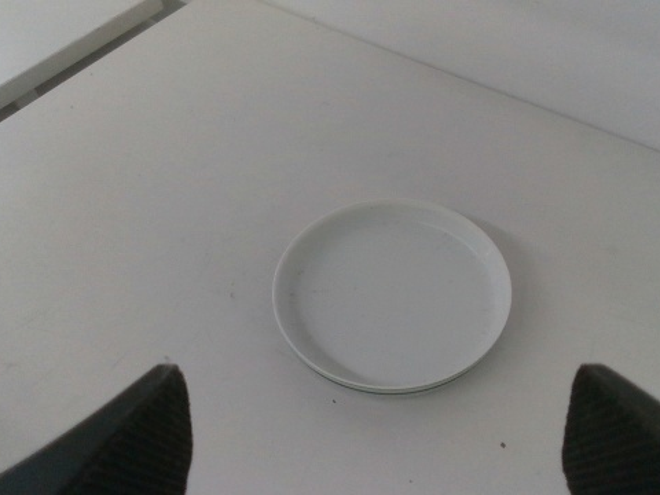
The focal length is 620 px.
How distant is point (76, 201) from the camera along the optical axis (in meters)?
0.615

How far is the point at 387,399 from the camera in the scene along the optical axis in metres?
0.460

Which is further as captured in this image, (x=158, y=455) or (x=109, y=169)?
(x=109, y=169)

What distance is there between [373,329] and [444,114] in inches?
10.53

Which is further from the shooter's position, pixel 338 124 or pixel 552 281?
pixel 338 124

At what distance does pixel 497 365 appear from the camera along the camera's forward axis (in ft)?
1.539

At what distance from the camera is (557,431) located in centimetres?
43.4

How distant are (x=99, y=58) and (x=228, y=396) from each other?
0.543 meters

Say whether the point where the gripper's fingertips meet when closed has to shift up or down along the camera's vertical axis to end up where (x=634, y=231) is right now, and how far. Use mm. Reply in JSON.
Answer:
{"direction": "up", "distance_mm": 45}

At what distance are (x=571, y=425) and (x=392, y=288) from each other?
40.5 centimetres

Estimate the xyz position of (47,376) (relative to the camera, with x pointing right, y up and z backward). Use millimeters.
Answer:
(-223, -102, -500)

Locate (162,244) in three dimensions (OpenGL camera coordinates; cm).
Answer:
(-15.2, 0.3, -57.2)

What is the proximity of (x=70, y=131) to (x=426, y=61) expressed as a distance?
1.314 ft

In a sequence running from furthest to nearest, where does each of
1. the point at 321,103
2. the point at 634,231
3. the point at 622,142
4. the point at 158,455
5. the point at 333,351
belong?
the point at 321,103
the point at 622,142
the point at 634,231
the point at 333,351
the point at 158,455

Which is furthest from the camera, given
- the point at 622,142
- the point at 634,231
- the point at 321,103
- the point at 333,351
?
the point at 321,103

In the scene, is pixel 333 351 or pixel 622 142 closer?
pixel 333 351

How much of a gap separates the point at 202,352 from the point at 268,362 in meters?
0.055

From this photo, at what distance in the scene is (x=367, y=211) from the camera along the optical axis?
56.5 cm

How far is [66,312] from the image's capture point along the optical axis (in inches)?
21.09

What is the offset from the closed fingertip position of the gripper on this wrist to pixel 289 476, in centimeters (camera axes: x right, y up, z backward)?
(-3.7, -12.7, -31.4)

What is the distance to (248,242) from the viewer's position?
0.564m

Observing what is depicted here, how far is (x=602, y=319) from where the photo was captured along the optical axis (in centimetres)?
48.6

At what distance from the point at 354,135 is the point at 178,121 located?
193mm

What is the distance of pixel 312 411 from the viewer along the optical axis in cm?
46.0

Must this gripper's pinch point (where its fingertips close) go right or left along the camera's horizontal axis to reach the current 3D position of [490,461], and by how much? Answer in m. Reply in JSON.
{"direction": "right", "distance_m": 0.100}

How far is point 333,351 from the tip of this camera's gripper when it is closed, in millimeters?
372

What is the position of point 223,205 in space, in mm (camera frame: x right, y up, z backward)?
(-101, 40, -593)
